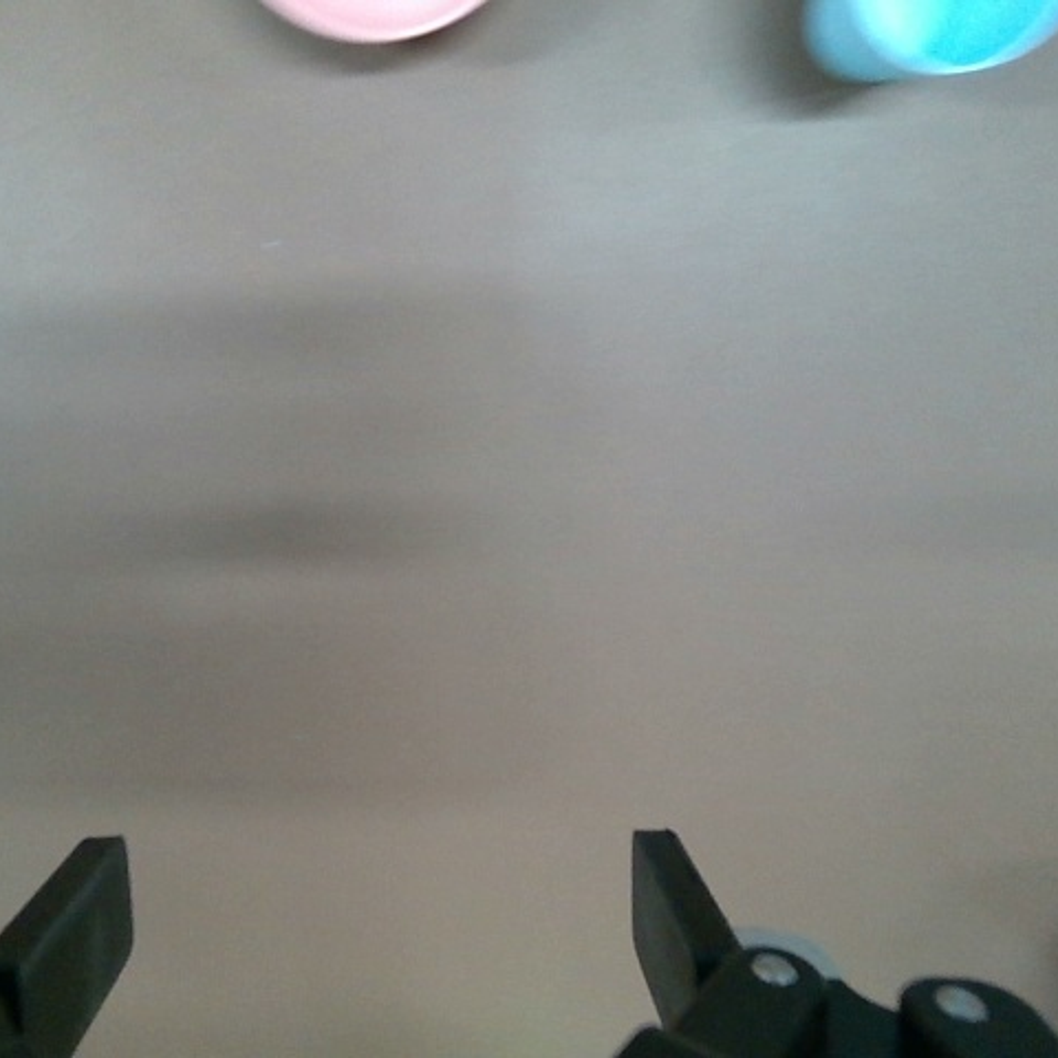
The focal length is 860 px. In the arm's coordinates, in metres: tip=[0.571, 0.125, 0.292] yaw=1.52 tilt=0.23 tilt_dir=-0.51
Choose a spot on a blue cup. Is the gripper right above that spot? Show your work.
Blue cup: at (860, 38)
Spot straight below the gripper: (474, 465)
Error right in the image: about 0.152 m
Error up in the image: about 0.185 m
Image right, in the arm's axes = (cos(yaw), sin(yaw)) = (cos(1.52), sin(1.52)) = (0.051, 0.999)
Image up, in the arm's axes = (-sin(yaw), cos(yaw)) = (-0.999, 0.051)
Move = error right * image right + error up * image up = 0.152 * (0.051, 0.999) + 0.185 * (-0.999, 0.051) = (-0.177, 0.161) m
Target = tip + move = (0.571, 0.125) + (-0.177, 0.161) = (0.394, 0.286) m
Length of the move = sqrt((-0.177)^2 + 0.161^2) = 0.239 m
Lined up (within 0.02 m)? 0.239 >= 0.02, so no
